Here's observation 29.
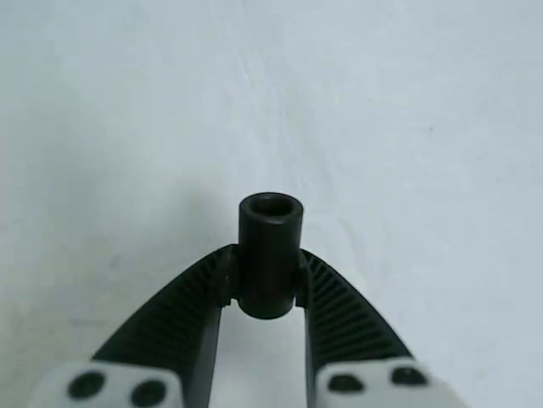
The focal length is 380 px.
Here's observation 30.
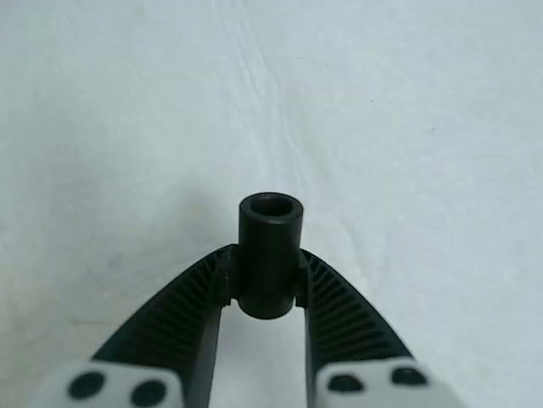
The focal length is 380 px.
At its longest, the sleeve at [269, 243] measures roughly 0.042 m.
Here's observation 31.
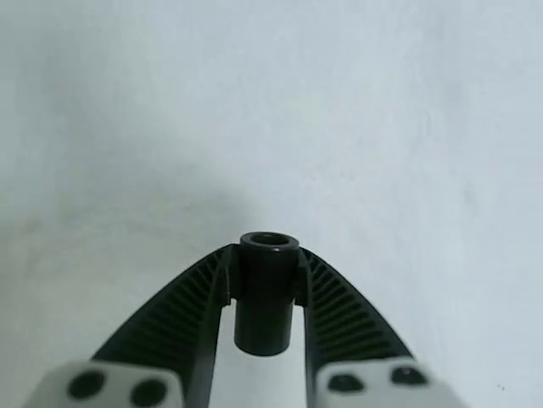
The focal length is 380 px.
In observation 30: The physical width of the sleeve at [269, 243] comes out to 0.020 m.
